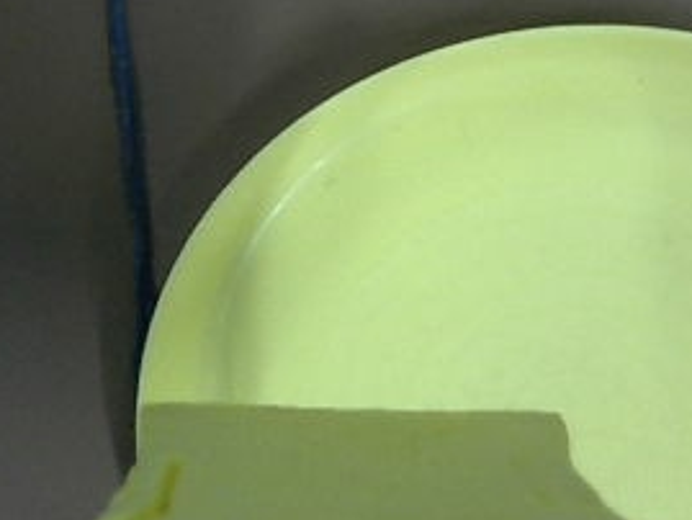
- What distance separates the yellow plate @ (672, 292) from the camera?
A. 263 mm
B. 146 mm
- A.
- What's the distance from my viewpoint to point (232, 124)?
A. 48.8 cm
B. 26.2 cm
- B.
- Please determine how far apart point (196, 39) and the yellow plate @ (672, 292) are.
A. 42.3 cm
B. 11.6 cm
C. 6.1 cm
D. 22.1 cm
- B.
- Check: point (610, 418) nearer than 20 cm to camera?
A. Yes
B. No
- B.
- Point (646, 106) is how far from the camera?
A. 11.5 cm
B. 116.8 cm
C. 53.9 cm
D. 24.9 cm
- D.
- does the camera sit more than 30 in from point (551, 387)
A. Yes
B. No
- B.
